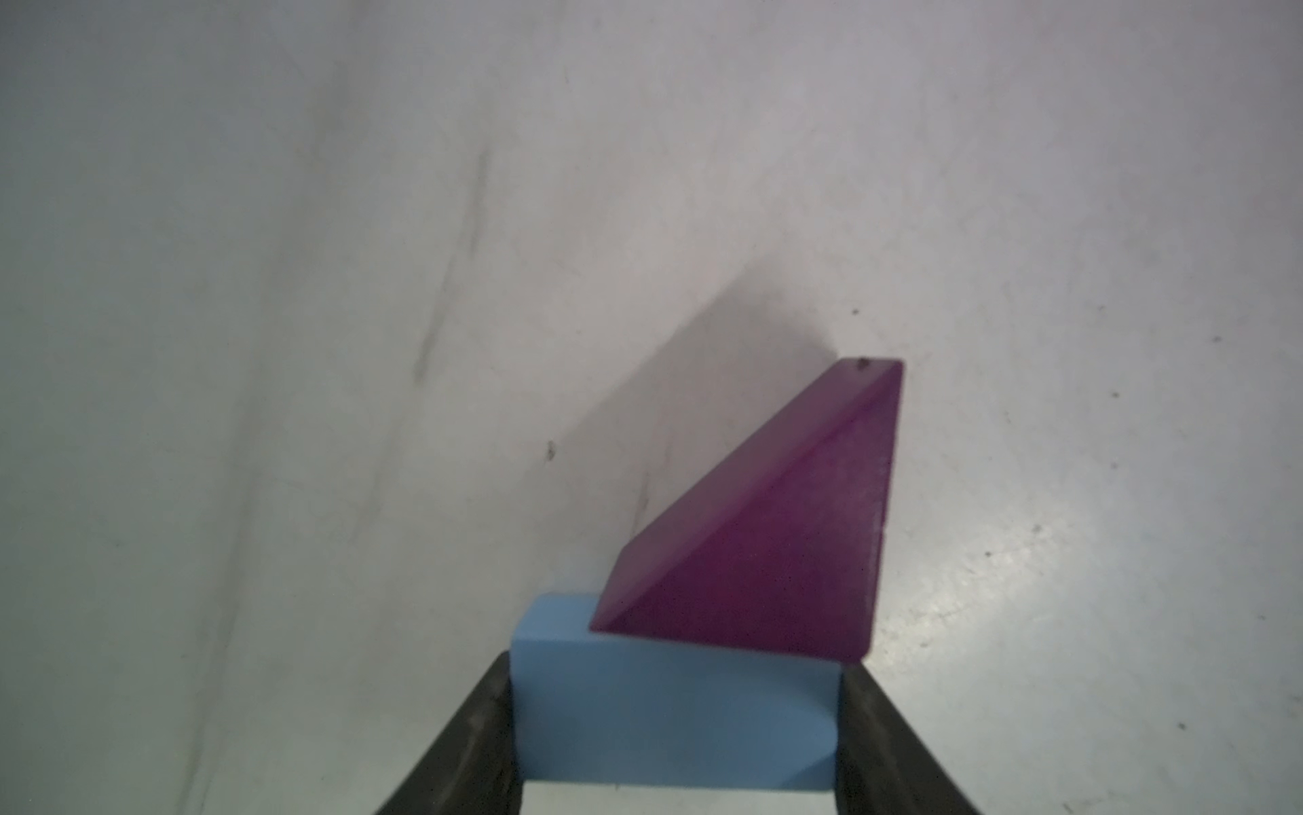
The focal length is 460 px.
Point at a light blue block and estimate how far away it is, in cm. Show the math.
Location: (631, 711)
Edges: (512, 685), (837, 700)
Size in pixels = √((837 − 512)² + (700 − 685)²) = 325 px
True size ≈ 5.4 cm
Distance = focal length × true size / size in pixels = 460 × 5.4 / 325 = 7.6 cm
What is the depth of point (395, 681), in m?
0.10
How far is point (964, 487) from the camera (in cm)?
8.7
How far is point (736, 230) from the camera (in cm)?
8.3
